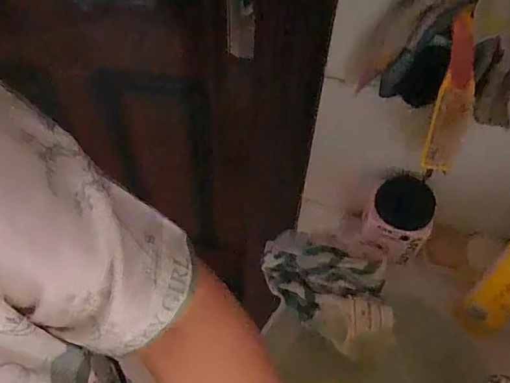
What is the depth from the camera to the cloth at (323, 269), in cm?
61.5
